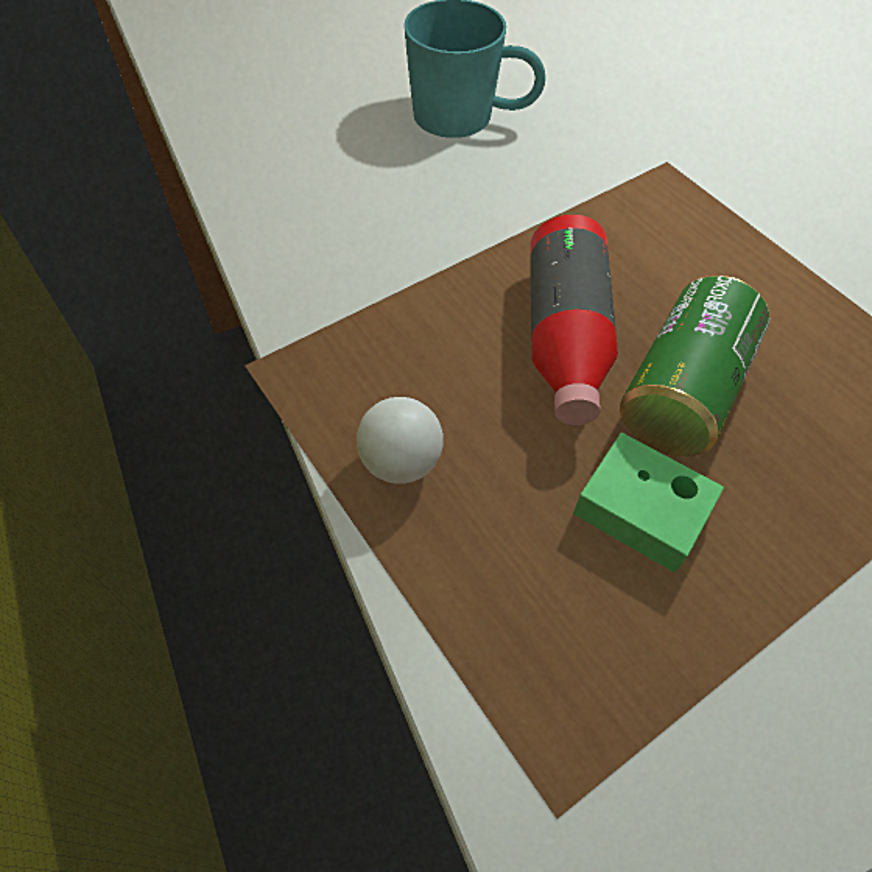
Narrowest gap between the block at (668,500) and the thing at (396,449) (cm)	9
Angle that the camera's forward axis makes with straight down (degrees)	33
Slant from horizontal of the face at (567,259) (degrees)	14
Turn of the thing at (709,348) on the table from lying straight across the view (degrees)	59
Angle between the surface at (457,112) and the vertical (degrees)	5
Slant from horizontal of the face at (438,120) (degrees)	84
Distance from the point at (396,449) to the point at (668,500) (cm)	17
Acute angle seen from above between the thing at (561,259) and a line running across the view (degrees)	87
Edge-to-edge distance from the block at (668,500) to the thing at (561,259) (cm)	2
